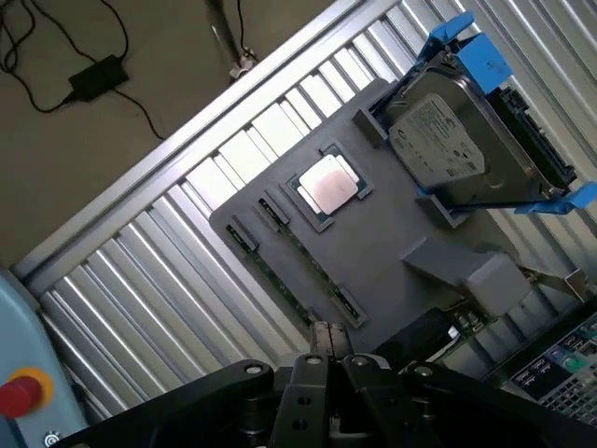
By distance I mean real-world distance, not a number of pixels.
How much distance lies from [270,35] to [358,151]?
1.007 metres

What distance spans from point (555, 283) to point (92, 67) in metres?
1.346

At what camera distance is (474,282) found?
20.3cm

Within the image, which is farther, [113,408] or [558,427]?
[113,408]

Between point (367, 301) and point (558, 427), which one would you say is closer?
point (558, 427)

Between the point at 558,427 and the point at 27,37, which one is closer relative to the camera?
the point at 558,427

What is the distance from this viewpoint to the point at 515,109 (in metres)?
0.187

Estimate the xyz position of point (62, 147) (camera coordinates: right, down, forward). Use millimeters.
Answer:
(-760, -260, 1172)

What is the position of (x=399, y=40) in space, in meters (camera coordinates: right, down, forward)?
(0.095, -0.175, 0.339)

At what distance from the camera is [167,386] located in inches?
13.78

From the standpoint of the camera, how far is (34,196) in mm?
1181

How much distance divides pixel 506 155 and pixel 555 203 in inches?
1.45

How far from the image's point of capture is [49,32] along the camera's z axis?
3.798ft

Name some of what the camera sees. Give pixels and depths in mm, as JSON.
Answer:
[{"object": "ram", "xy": [287, 273], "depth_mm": 340}, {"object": "red button", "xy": [20, 391], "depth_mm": 284}, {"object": "grey parts holder", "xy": [391, 238], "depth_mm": 338}]

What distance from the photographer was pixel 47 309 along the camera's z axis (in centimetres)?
34.3

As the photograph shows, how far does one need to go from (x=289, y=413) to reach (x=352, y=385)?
0.076ft

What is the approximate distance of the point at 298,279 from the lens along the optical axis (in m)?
0.340

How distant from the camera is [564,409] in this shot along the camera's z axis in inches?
10.88
